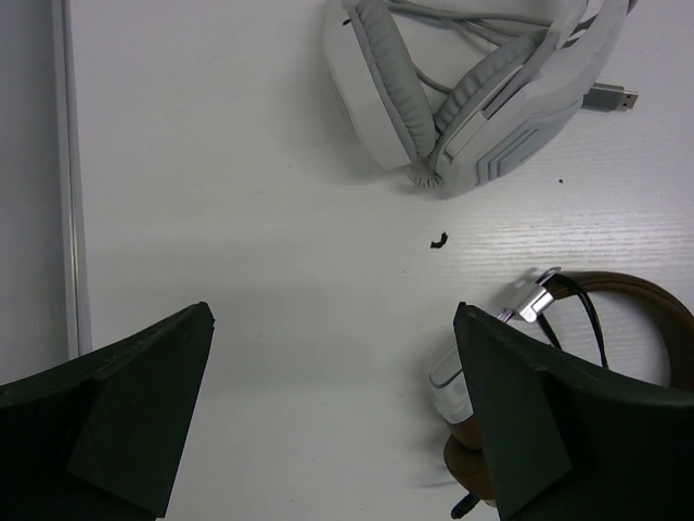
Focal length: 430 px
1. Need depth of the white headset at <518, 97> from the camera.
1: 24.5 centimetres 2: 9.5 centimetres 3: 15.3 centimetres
1
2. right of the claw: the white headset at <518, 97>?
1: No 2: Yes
2
